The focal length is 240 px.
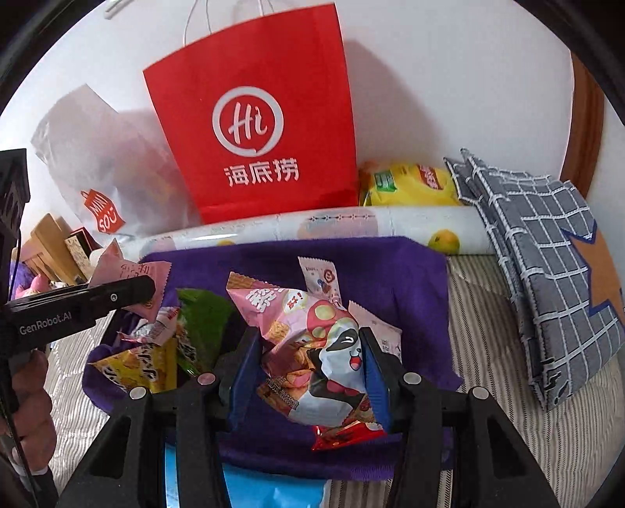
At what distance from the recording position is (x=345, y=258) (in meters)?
0.242

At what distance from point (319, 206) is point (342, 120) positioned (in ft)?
0.359

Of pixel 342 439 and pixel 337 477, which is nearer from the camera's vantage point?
pixel 337 477

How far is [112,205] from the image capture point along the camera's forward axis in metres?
0.267

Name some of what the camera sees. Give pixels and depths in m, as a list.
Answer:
- small white packet (320, 277): 0.209 m
- purple box (390, 266): 0.229 m
- red packet (344, 433): 0.128 m
- yellow chip bag (410, 183): 0.284 m

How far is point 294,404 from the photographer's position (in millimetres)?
95

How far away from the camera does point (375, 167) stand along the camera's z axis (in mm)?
315

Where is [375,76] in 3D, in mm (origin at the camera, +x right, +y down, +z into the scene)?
(94, -270, 242)

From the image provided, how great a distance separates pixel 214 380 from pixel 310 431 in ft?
0.378

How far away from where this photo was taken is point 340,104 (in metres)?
0.191

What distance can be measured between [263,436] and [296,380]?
98mm

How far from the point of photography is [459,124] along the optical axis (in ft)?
0.871

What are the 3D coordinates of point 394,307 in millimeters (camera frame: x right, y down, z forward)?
(78, 32, 207)

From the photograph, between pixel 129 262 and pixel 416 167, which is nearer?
pixel 129 262

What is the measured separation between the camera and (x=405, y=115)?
27.8 centimetres

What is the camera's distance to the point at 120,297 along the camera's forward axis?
4.91 inches

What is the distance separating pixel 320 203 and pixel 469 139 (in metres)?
0.276

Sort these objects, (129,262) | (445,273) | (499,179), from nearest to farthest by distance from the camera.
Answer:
(129,262) < (445,273) < (499,179)
